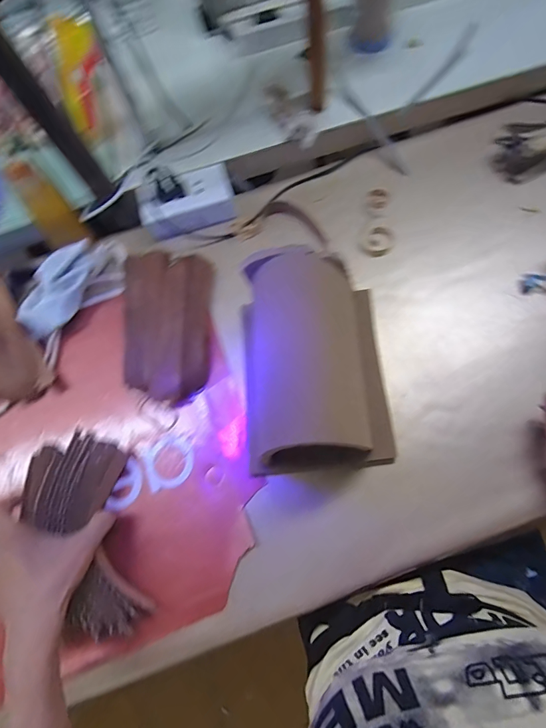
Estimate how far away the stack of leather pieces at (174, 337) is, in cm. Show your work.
Edges: (166, 251), (162, 402)
True span: about 18.6 cm
Apparent span = sqrt((166 - 162)^2 + (402 - 251)^2) = 151 px
Focal length: about 370 px
Distance = focal length * true span / apparent span = 370 * 18.6 / 151 = 45.6 cm
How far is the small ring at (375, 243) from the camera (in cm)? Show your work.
Edges: (360, 242), (393, 242)
True span: about 4.4 cm
Apparent span = 393 - 360 = 33 px
Distance = focal length * true span / apparent span = 370 * 4.4 / 33 = 49.3 cm
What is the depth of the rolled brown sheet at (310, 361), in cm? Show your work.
Edges: (298, 246), (320, 468)
True span: about 23.7 cm
Apparent span = sqrt((320 - 298)^2 + (468 - 246)^2) = 223 px
Distance = focal length * true span / apparent span = 370 * 23.7 / 223 = 39.3 cm
